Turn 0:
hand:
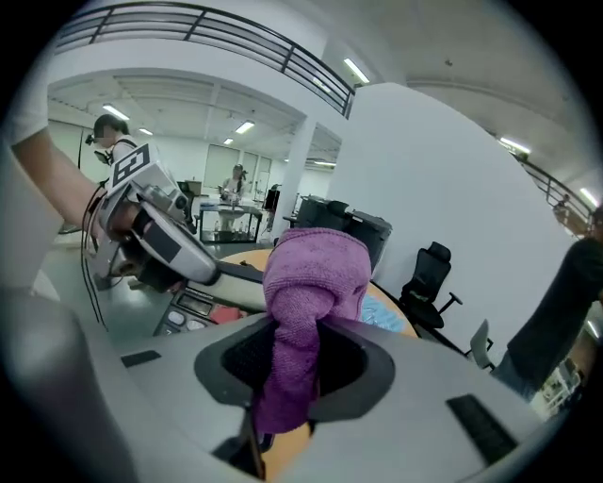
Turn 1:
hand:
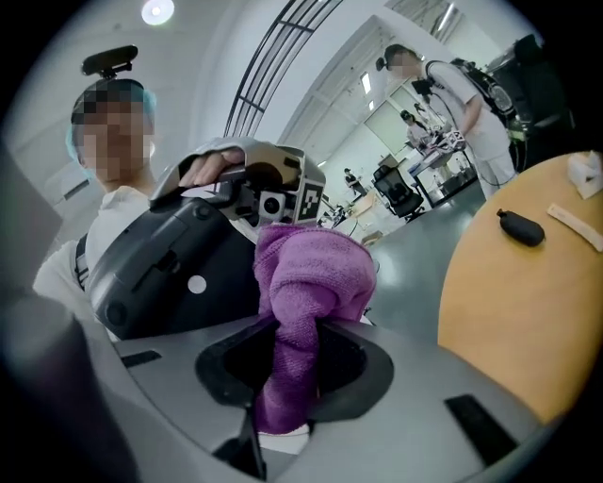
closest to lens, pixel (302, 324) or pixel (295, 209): Pixel (302, 324).
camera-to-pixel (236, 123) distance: 2.1 m.
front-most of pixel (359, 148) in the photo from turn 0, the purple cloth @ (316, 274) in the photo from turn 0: The purple cloth @ (316, 274) in the photo from turn 0.
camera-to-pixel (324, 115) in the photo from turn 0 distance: 2.0 m.
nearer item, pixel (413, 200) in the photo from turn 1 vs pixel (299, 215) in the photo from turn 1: Pixel (299, 215) in the photo from turn 1.
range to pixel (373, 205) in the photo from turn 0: 2.0 m.
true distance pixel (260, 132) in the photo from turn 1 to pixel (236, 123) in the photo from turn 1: 0.6 m.
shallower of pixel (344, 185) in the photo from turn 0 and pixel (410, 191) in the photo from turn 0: Pixel (410, 191) in the photo from turn 0.
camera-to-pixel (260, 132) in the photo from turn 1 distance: 2.0 m.
